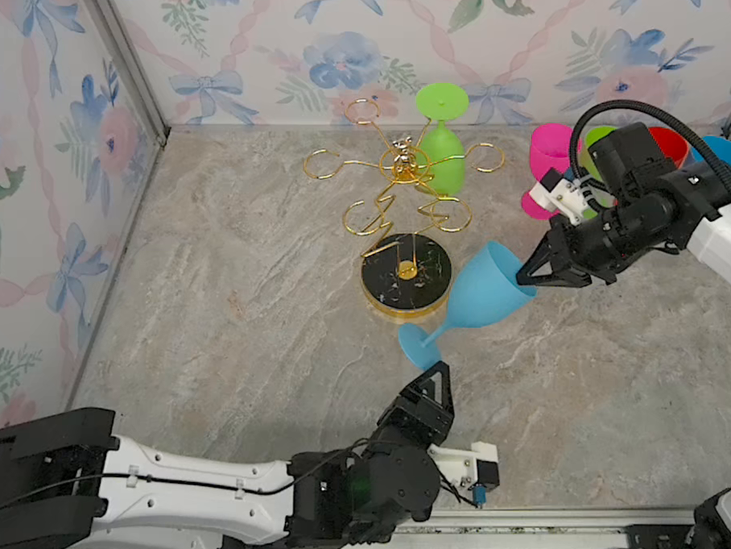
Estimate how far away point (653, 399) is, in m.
0.891
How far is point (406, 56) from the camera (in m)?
1.144
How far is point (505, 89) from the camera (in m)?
1.205
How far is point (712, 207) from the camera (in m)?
0.537
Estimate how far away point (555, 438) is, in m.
0.854
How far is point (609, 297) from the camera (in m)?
0.998
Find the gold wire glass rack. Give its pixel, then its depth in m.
(406, 269), 0.999 m
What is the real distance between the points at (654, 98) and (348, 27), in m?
0.634
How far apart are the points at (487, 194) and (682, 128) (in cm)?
57.5
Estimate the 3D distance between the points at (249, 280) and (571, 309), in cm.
54.0
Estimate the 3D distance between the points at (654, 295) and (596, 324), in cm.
11.9
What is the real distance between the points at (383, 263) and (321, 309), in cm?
12.6
